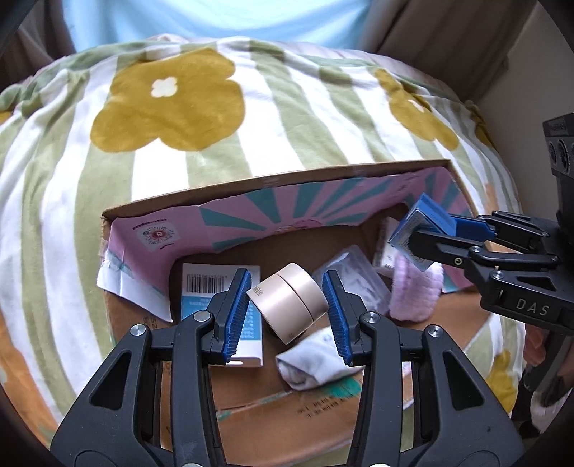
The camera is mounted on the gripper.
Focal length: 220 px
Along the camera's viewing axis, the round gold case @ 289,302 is 10.0 centimetres out.
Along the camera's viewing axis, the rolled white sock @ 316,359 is 13.8 centimetres out.
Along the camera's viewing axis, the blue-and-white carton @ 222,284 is 16.3 centimetres out.
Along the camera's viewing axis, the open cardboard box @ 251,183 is 12.2 centimetres out.
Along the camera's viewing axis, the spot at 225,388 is 14.5 centimetres out.
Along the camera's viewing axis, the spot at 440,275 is 16.7 centimetres out.
